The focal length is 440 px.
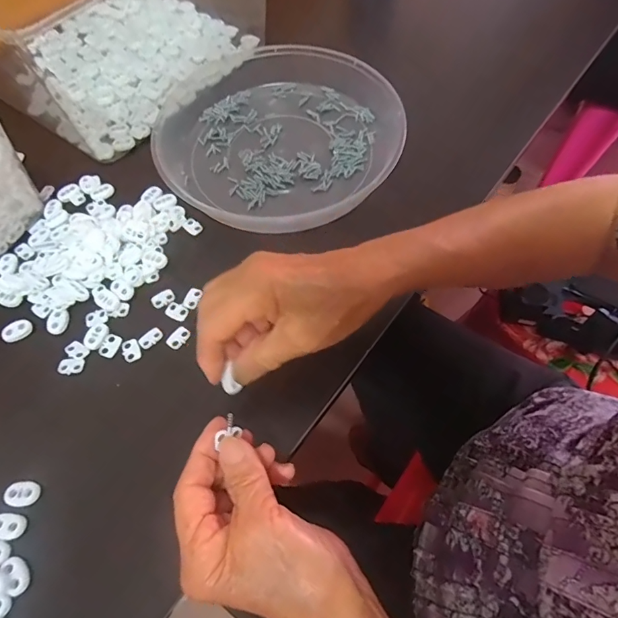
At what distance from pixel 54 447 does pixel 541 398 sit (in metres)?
0.469

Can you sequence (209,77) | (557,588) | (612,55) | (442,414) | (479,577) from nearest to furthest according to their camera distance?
(557,588), (479,577), (209,77), (442,414), (612,55)

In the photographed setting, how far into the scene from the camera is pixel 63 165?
44.7 cm

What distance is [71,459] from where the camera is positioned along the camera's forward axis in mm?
368

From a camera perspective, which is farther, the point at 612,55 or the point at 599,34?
the point at 612,55

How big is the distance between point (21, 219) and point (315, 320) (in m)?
0.321

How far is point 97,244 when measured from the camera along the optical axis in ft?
1.239

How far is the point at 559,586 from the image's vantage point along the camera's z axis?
0.800 feet

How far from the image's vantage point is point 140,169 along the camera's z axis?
0.445 metres

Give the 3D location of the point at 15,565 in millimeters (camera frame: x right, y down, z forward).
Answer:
(-185, 162, 275)

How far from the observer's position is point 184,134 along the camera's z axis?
1.518 feet

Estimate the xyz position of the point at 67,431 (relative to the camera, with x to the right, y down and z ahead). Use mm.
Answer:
(-206, 104, 374)

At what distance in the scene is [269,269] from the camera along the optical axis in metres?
0.245

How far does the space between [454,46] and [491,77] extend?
0.303 feet

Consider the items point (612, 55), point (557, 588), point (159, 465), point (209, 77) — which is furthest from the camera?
point (612, 55)

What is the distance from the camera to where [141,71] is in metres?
0.503

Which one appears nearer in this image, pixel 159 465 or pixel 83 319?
pixel 83 319

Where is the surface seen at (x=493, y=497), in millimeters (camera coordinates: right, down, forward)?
(142, 145, 337)

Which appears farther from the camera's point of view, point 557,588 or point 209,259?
point 209,259

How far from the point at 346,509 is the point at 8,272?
594 millimetres

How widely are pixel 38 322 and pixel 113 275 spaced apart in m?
0.070

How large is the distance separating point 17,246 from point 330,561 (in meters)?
0.379

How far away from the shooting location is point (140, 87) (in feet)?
1.594
